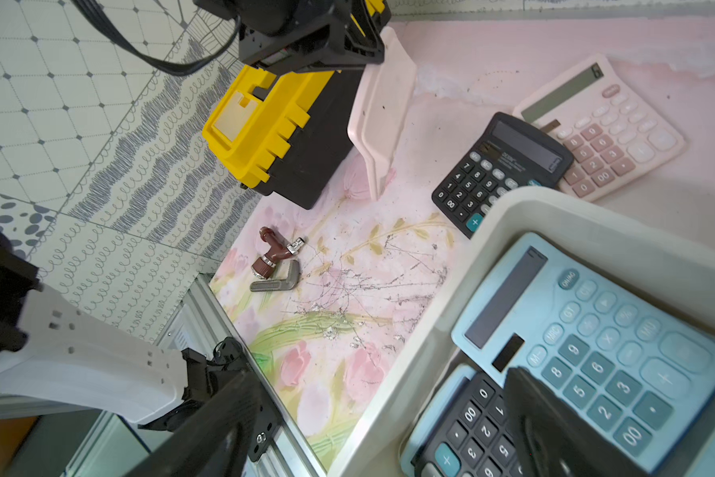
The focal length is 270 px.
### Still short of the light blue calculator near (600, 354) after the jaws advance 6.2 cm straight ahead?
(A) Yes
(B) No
(A) Yes

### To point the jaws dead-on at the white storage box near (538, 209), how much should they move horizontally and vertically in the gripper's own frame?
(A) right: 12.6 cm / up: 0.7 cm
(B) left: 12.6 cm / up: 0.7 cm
(A) right: 12.6 cm / up: 0.7 cm

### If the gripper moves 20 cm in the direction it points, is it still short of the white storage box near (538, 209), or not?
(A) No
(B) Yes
(A) No

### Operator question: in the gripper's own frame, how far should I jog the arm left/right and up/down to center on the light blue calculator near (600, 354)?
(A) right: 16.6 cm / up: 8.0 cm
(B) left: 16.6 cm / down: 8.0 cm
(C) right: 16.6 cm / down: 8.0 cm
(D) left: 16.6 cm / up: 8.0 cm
(C) right: 16.6 cm / down: 8.0 cm

